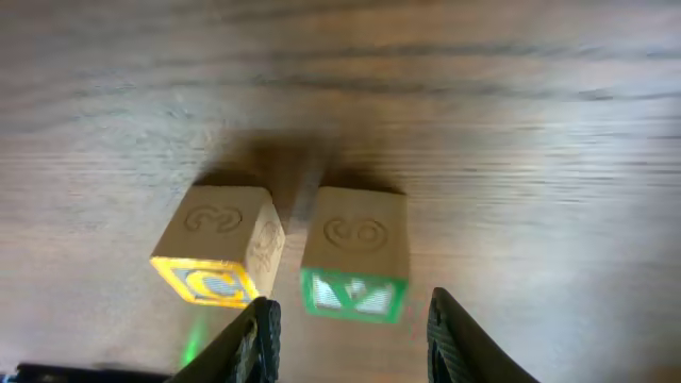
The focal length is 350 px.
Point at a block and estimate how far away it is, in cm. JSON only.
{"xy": [216, 255], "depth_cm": 9.6}
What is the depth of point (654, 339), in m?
0.16
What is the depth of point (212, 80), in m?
0.09
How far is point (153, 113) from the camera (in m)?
0.10
